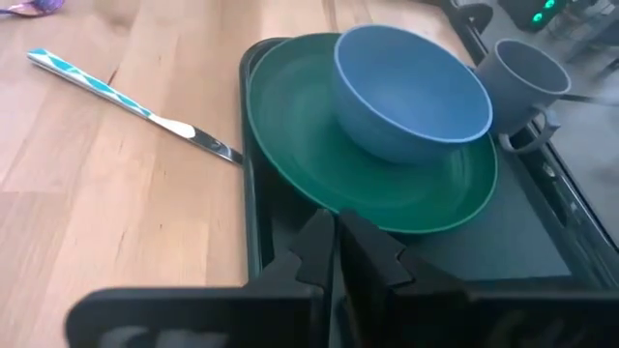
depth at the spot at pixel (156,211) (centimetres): 23.7
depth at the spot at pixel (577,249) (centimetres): 31.8
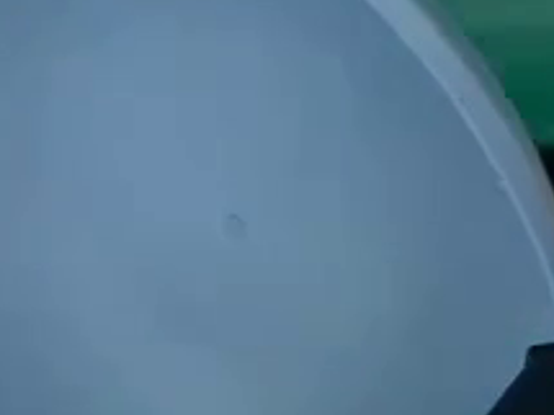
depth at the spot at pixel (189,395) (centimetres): 14.0
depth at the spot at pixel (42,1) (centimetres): 12.2
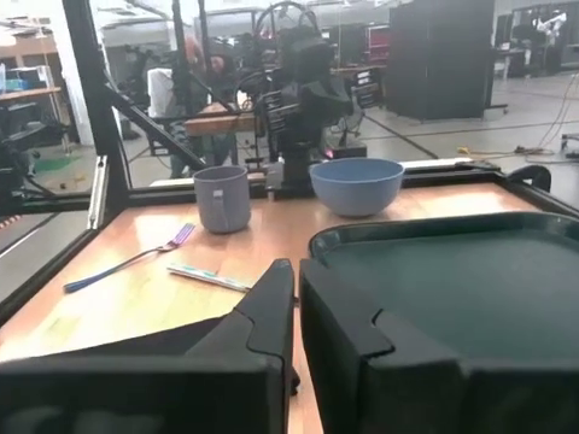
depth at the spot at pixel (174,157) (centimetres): 73.9
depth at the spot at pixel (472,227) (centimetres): 56.3
